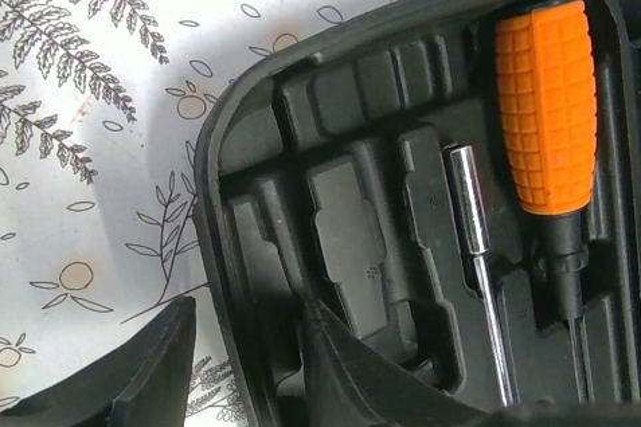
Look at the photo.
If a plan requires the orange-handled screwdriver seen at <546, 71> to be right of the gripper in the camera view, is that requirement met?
yes
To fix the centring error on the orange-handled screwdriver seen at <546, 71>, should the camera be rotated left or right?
right
